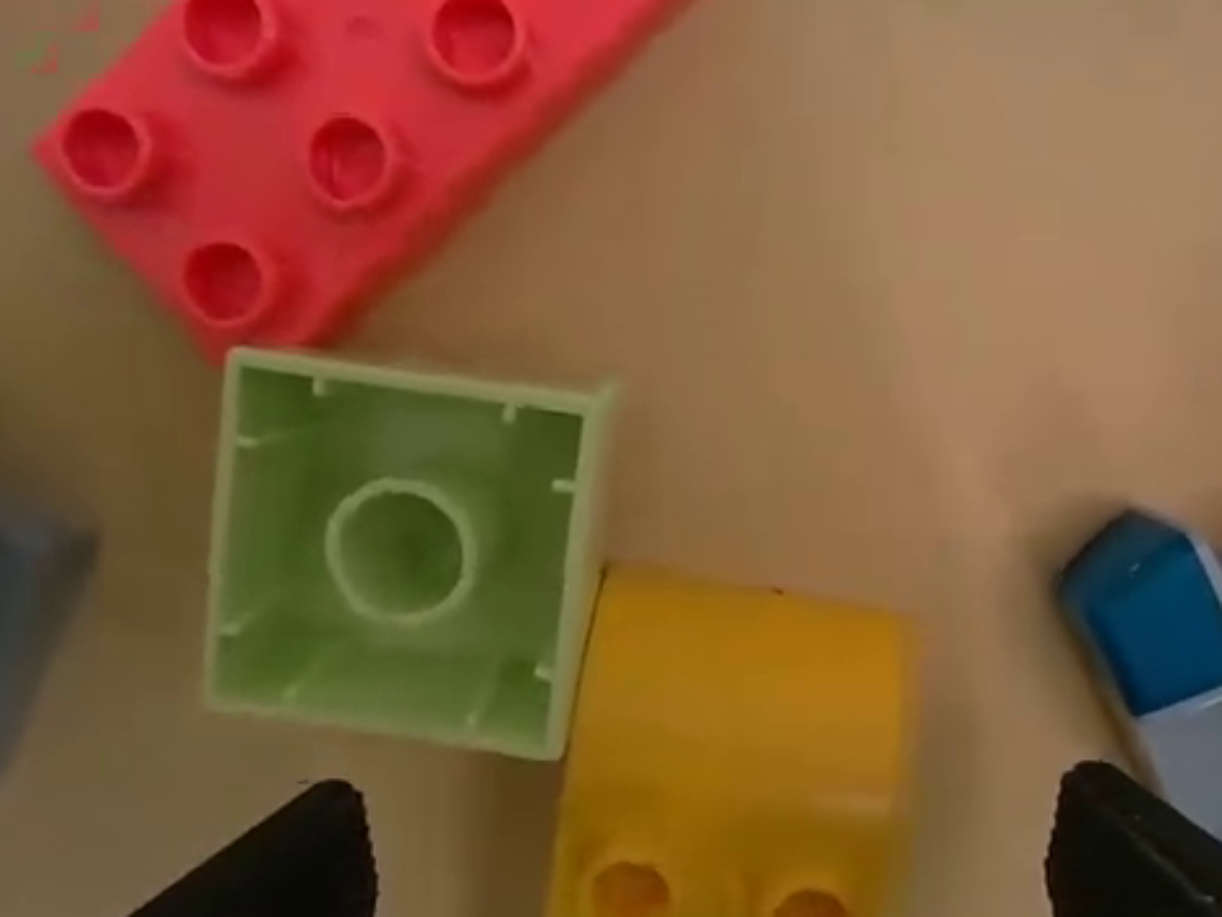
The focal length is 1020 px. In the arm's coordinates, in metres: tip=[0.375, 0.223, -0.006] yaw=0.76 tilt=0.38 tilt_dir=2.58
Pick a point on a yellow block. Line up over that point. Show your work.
Yellow block: pixel (729, 724)
Going straight down, the gripper lands at: (711, 829)
Gap right in the image ≈ 0.002 m
Gap up in the image ≈ 0.009 m
Image right, in the arm's axes = (cos(yaw), sin(yaw)) = (cos(0.76), sin(0.76)) = (0.725, 0.689)
Image up, in the arm's axes = (-sin(yaw), cos(yaw)) = (-0.689, 0.725)
Move = gap right * image right + gap up * image up = 0.002 * (0.725, 0.689) + 0.009 * (-0.689, 0.725) = (-0.005, 0.008) m
New position = tip + move = (0.375, 0.223) + (-0.005, 0.008) = (0.370, 0.231) m
Length of the move = sqrt((-0.005)^2 + 0.008^2) = 0.009 m
Lined up already (within 0.02 m)? 0.009 < 0.02, so yes
